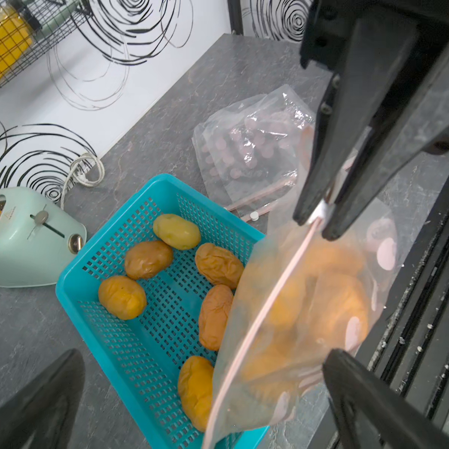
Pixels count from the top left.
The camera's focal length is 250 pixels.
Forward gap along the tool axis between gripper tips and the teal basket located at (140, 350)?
211 mm

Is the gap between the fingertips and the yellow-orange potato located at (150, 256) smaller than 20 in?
yes

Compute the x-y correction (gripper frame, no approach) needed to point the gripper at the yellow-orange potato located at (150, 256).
left 93 mm; down 155 mm

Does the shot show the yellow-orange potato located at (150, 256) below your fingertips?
no

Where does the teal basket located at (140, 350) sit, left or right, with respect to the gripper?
left

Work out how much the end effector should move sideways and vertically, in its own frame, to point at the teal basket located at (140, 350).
left 101 mm; down 256 mm

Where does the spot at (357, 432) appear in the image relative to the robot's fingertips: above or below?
below

